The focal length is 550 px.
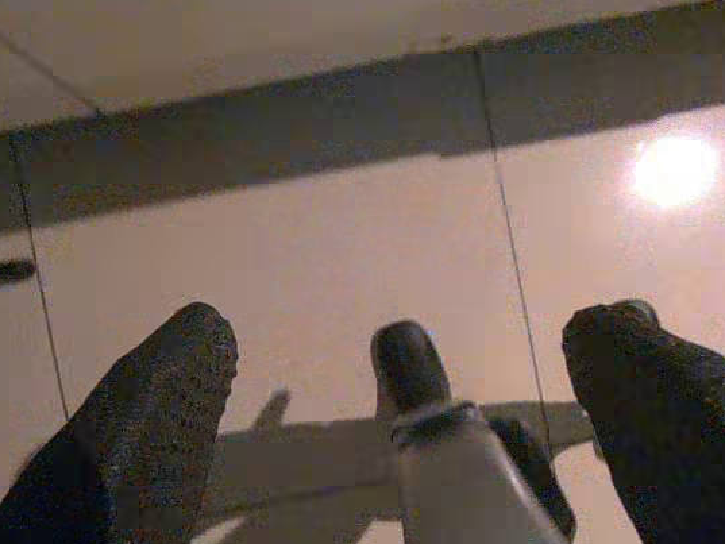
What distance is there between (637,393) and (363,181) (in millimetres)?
586

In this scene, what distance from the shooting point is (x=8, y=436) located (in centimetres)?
63.6

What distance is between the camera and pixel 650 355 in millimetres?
80

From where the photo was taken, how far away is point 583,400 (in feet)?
0.325

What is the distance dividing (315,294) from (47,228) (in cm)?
32.6

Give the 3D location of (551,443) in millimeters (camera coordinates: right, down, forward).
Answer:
(223, 204, 645)

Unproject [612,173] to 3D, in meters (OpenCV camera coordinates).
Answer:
(0.295, -0.116, 0.657)

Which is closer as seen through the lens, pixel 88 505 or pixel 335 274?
pixel 88 505

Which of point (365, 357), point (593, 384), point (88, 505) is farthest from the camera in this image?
point (365, 357)

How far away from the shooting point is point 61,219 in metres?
0.646

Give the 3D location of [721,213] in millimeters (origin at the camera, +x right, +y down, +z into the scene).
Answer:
(426, -69, 656)

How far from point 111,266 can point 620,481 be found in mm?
665

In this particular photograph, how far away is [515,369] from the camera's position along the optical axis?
64.5 cm

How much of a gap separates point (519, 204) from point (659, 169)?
174 millimetres

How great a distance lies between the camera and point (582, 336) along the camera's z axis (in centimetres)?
9.8

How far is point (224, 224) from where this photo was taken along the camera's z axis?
2.141 feet

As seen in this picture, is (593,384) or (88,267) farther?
(88,267)

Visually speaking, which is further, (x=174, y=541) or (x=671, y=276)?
(x=671, y=276)

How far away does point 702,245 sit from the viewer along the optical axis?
654 mm

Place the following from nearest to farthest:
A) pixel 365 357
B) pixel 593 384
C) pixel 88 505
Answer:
pixel 88 505 < pixel 593 384 < pixel 365 357

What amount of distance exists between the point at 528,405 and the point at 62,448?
0.639 m

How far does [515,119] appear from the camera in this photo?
0.656m

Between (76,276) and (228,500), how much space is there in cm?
32.3
